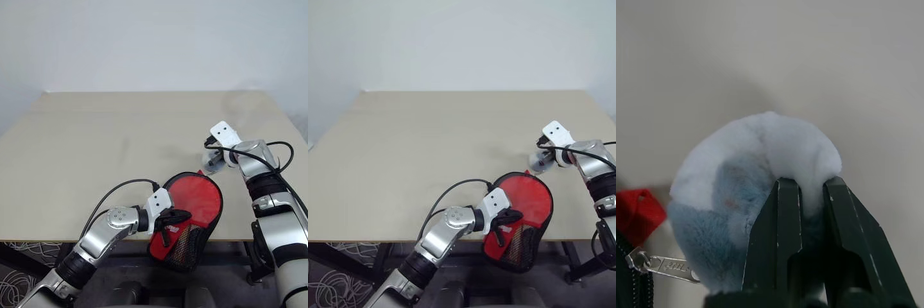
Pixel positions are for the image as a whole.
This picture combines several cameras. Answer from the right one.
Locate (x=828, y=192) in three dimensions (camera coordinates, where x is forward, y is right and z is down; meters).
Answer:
(0.074, 0.017, 0.011)

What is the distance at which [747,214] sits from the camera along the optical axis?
8.7cm

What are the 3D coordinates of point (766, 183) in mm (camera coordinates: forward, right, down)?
(88, -1, 10)

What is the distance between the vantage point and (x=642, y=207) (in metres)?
0.12

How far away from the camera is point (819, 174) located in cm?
7.9

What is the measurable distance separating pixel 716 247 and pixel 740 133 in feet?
0.13

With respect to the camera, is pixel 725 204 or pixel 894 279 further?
pixel 725 204

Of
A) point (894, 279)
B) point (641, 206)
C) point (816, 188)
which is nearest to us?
point (894, 279)

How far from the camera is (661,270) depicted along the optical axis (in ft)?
0.34

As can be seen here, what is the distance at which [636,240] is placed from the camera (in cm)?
12.0

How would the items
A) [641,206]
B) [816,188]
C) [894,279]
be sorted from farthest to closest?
[641,206] → [816,188] → [894,279]

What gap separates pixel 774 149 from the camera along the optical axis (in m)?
0.09

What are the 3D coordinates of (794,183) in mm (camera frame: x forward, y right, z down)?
(80, 8, 9)

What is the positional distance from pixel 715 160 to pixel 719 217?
0.02 metres

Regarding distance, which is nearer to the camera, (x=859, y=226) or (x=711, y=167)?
(x=859, y=226)

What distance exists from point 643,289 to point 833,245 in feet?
0.29

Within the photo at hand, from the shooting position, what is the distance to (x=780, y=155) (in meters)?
0.09

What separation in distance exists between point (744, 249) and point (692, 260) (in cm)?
1.9

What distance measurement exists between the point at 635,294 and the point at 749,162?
75mm

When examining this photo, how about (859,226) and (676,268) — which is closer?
(859,226)

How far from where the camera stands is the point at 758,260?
2.30 inches

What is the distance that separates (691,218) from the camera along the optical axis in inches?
3.46

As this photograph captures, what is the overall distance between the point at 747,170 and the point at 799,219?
32mm
